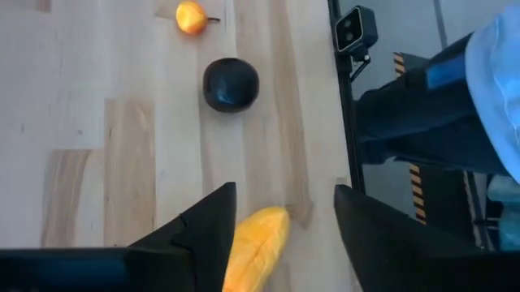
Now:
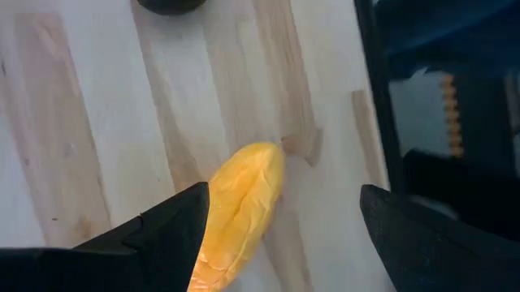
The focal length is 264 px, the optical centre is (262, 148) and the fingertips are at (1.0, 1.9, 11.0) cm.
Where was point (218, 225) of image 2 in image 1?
[242, 262]
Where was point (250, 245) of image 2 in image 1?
[262, 282]
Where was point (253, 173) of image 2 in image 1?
[270, 228]
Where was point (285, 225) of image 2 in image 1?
[281, 275]
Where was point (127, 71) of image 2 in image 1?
[187, 144]
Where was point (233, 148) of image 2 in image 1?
[252, 208]
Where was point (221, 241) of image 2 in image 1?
[243, 275]
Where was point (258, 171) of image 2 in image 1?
[273, 227]
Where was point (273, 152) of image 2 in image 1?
[284, 214]
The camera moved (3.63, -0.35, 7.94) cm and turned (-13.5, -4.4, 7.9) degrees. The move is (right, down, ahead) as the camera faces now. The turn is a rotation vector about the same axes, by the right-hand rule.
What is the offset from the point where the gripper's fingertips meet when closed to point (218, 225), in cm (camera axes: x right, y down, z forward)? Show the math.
Same point in image 1: (242, 262)
Lens distortion: small
With the camera's turn undone = (242, 262) rotated by (13.5, 4.4, -7.9) degrees = (274, 194)
Parallax in x = 274 - 218 = 56 px
Pixels from centre = 274 - 262 = 12 px
Depth = (focal length * move right - pixels from centre * move ahead) / parallax = (264 * 3.63 - 12 * 7.94) / 56 = (958.32 - 95.28) / 56 = 863.04 / 56 = 15.4 cm
Right of the camera = (x - centre x) * depth / focal length = (218 - 262) * 15.4 / 264 = -2.6 cm
Down from the camera = (y - centre y) * depth / focal length = (225 - 148) * 15.4 / 264 = 4.5 cm
From the fingertips = (right, down, depth) - fingertips = (-2.6, 4.5, 15.4) - (1.0, 1.9, 11.0) = (-3.6, 2.6, 4.4) cm
Between the fingers? no
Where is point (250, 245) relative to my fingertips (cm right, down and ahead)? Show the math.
Same point in image 1: (262, 282)
Lens distortion: small
With the camera's turn undone = (262, 282) rotated by (13.5, 4.4, -7.9) degrees = (294, 209)
Parallax in x = 294 - 250 = 44 px
Pixels from centre = 294 - 262 = 32 px
Depth = (focal length * move right - pixels from centre * move ahead) / parallax = (264 * 3.63 - 32 * 7.94) / 44 = (958.32 - 254.08) / 44 = 704.24 / 44 = 16.0 cm
Right of the camera = (x - centre x) * depth / focal length = (250 - 262) * 16.0 / 264 = -0.7 cm
Down from the camera = (y - centre y) * depth / focal length = (245 - 148) * 16.0 / 264 = 5.9 cm
From the fingertips = (right, down, depth) - fingertips = (-0.7, 5.9, 16.0) - (1.0, 1.9, 11.0) = (-1.7, 4.0, 5.0) cm
Between the fingers? no
